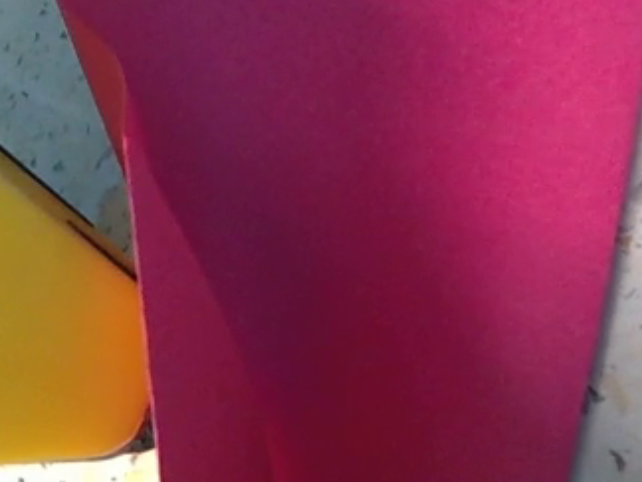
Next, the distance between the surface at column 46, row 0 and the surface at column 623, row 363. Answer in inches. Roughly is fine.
They're about 6 inches apart.
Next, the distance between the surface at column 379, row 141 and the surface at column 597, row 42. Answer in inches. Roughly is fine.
They're about 1 inch apart.
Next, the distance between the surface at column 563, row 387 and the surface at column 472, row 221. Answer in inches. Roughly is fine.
They're about 1 inch apart.
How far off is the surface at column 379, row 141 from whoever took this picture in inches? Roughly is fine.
About 4 inches from the camera.
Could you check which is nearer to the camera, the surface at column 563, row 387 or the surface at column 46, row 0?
It looks like the surface at column 563, row 387 is nearer.
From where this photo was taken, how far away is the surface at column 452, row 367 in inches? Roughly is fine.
Estimated at 4 inches.
